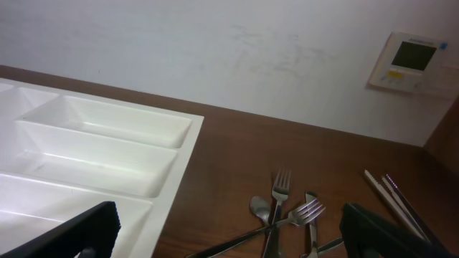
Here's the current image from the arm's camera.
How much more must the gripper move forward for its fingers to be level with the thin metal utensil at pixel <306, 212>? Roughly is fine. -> 188 millimetres
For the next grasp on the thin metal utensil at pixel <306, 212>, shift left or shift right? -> Right
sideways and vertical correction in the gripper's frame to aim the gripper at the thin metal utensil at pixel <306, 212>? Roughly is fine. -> 115 millimetres right; 183 millimetres down
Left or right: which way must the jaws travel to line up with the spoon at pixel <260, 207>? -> Right
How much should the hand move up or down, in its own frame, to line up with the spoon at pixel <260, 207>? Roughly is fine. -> 170 millimetres down
